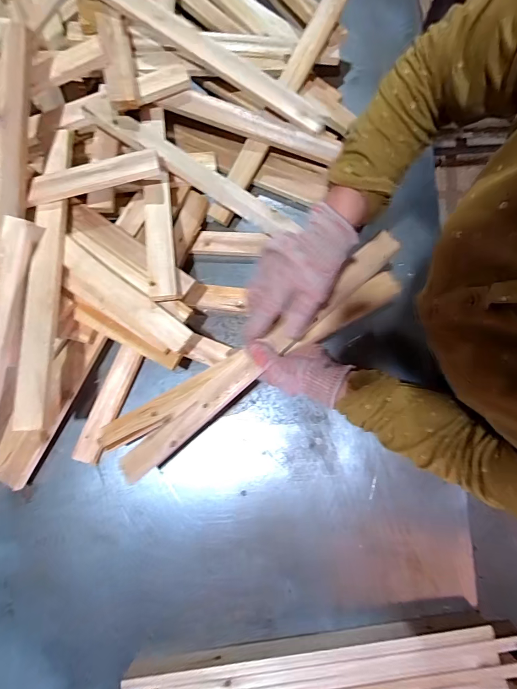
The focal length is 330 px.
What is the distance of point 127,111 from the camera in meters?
0.55

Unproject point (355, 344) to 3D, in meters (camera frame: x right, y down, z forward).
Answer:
(0.172, 0.001, 0.584)

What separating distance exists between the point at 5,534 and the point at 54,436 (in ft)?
0.56

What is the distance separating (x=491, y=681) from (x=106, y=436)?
62.4 centimetres

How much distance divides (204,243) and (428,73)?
15.53 inches

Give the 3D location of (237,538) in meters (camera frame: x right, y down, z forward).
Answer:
(-0.032, 0.308, 0.521)

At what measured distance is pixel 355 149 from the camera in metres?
0.34

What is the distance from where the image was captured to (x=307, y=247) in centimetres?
35.8

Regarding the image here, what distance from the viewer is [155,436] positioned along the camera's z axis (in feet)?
1.51

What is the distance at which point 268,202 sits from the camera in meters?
0.63

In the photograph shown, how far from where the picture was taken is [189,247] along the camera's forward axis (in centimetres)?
58.5

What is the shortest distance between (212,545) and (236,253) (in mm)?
486

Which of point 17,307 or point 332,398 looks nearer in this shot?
point 332,398

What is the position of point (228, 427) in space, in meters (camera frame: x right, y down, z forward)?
(-0.051, 0.142, 0.559)

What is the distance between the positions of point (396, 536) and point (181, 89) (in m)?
0.82

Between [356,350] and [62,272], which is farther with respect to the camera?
[356,350]

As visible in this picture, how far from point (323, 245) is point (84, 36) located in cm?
63.3

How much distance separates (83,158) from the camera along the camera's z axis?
0.61 metres

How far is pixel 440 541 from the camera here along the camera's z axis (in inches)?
20.01

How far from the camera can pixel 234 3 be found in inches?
25.83

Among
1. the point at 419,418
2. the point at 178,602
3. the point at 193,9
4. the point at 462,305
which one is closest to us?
the point at 462,305

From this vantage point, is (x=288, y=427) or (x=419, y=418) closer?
(x=419, y=418)

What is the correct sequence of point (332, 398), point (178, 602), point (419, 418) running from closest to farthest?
point (419, 418) → point (332, 398) → point (178, 602)
